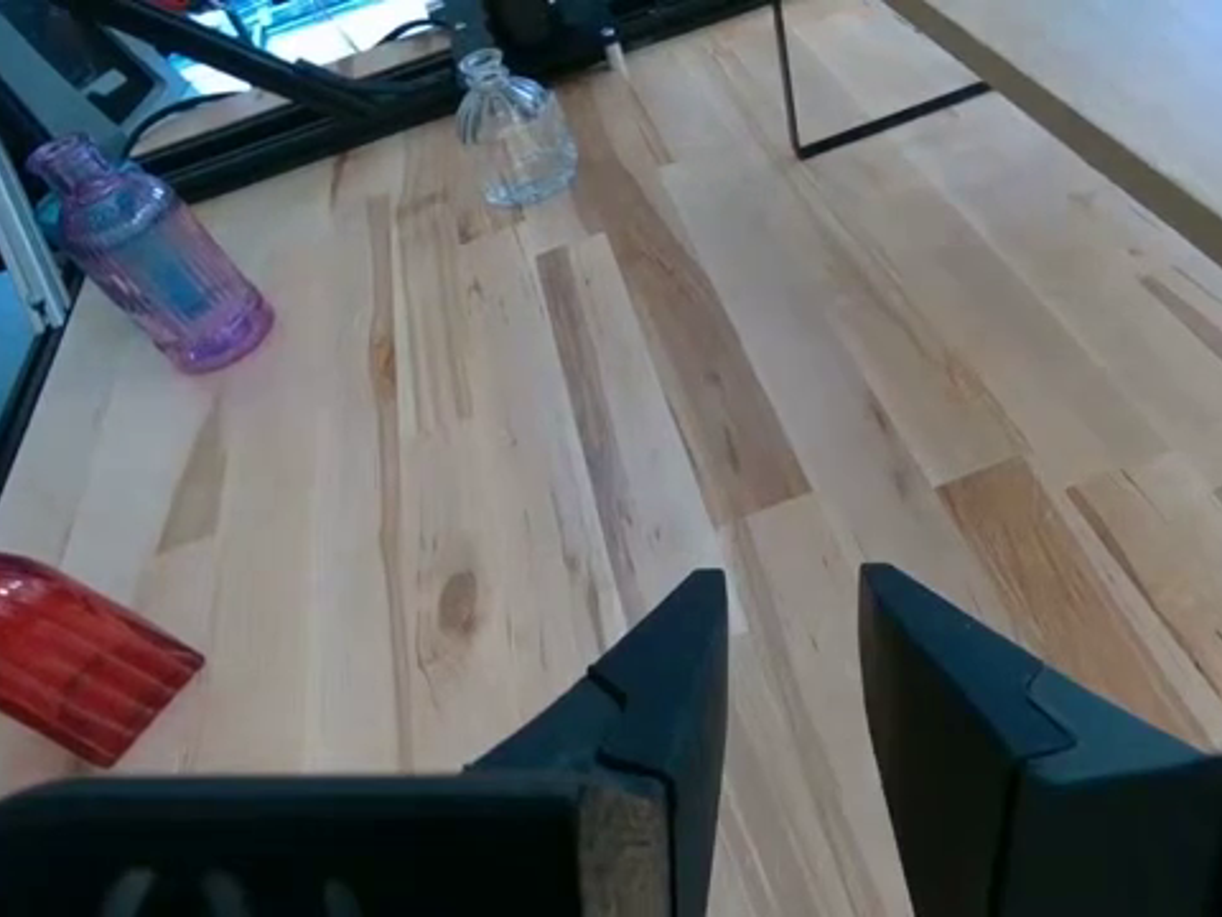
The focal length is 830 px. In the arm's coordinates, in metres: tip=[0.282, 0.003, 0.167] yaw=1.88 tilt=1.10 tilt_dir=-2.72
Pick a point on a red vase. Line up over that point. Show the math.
Red vase: at (34, 645)
Spot straight below the gripper: below the image
Offset right in the image: about -0.289 m
Offset up in the image: about 0.088 m
Image right, in the arm's axes = (cos(yaw), sin(yaw)) = (cos(1.88), sin(1.88)) = (-0.304, 0.953)
Image up, in the arm's axes = (-sin(yaw), cos(yaw)) = (-0.953, -0.304)
Move = offset right * image right + offset up * image up = -0.289 * (-0.304, 0.953) + 0.088 * (-0.953, -0.304) = (0.004, -0.302) m
Goal = tip + move = (0.282, 0.003) + (0.004, -0.302) = (0.286, -0.299) m
Distance to move = sqrt(0.004^2 + (-0.302)^2) = 0.302 m
Already lined up (within 0.02 m)? 0.302 >= 0.02, so no
